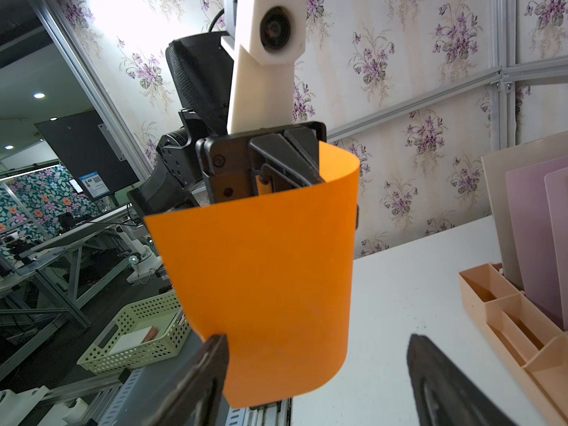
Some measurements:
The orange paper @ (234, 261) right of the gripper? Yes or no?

no

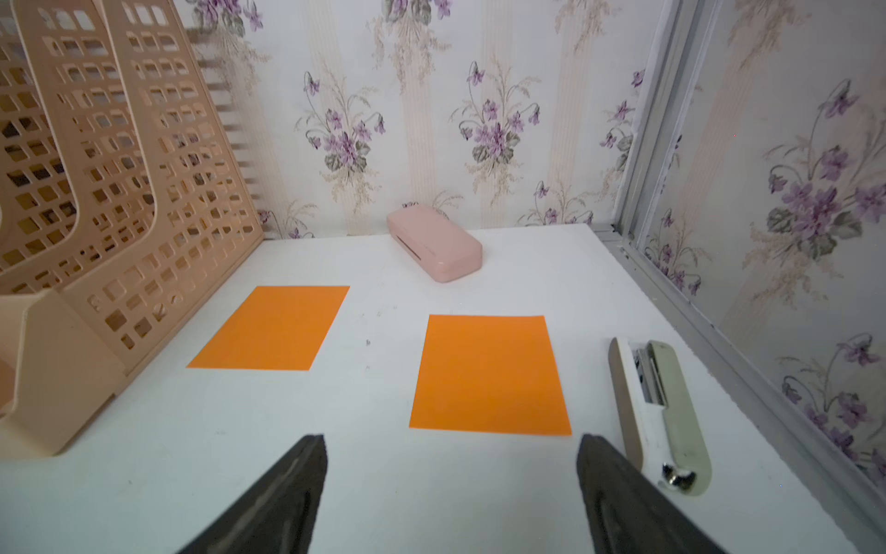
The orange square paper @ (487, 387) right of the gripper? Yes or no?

yes

